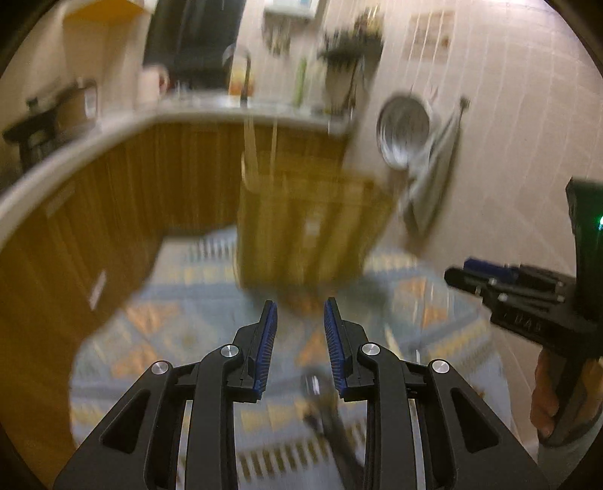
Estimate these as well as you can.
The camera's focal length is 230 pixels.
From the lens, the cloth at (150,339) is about 201 millimetres away.
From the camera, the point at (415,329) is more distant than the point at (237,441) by 153 millimetres.
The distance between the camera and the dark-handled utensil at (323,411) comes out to 194 millimetres.
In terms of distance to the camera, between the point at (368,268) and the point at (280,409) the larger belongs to the point at (368,268).
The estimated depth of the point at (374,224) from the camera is 282 millimetres.
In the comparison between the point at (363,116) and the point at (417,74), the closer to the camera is the point at (417,74).
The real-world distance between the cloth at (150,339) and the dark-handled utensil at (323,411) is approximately 200 millimetres.
